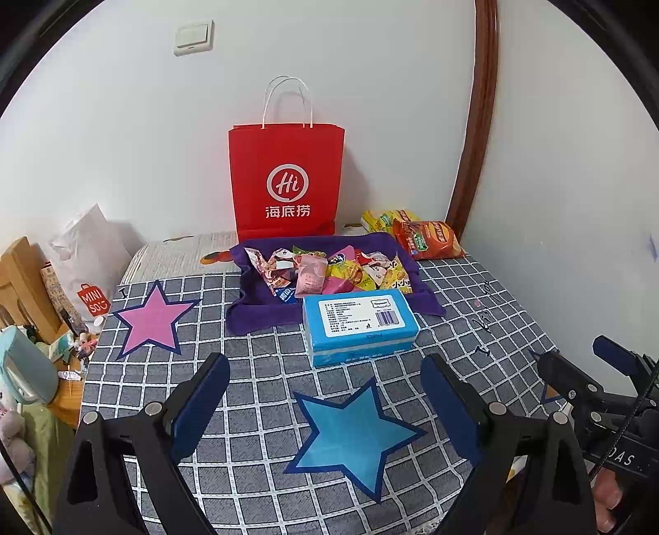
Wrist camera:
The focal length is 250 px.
What depth does the camera see the pink star at x=150, y=319 at (meters)? Format: JSON -> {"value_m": 0.374}
Find which of the orange chip bag at x=428, y=241 and the red paper bag at x=286, y=181 lies farther from the camera. Format: JSON -> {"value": "orange chip bag"}
In this image, is the blue star at x=354, y=436 over 0.5 m away from the camera? Format: JSON -> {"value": false}
What's the range from the camera to the blue tissue box at x=358, y=324 (meters)? Format: JSON -> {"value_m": 0.339}
Distance from the purple cloth tray at x=263, y=309 to the blue tissue box at x=358, y=324 (meters)? Format: JSON -> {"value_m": 0.146}
